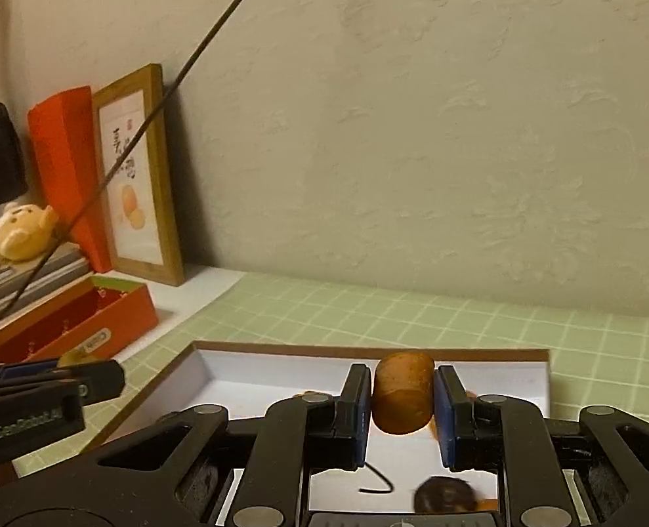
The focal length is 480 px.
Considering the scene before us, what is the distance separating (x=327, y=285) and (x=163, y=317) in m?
0.238

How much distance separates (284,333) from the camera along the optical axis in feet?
1.736

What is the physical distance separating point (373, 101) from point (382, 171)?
3.16 inches

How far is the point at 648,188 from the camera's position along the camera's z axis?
36.9 centimetres

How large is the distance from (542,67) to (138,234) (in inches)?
26.52

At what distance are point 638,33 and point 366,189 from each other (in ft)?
1.129

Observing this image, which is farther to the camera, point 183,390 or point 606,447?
point 183,390

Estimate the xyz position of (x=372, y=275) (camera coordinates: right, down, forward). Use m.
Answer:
(0.060, 0.015, 0.613)

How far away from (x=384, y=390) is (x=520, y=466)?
5.8 centimetres

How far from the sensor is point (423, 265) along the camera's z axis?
560mm

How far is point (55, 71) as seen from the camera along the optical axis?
981mm

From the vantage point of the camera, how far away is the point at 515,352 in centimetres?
34.0

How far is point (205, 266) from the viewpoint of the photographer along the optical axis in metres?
0.807

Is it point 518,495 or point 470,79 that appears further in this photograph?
point 470,79

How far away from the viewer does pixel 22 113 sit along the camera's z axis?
47.92 inches

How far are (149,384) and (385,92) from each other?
374mm

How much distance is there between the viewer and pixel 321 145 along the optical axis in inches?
22.96

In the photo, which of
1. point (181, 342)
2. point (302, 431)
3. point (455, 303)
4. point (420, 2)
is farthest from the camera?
point (181, 342)

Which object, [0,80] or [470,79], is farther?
[0,80]

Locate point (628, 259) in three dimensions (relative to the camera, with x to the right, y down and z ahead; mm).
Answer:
(288, -3, 406)

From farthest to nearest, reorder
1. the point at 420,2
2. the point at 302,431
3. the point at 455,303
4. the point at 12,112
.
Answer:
the point at 12,112 → the point at 455,303 → the point at 420,2 → the point at 302,431

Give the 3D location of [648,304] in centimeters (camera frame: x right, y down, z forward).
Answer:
(31.5, 4.2, 40.7)

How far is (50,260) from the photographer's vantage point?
0.864 meters
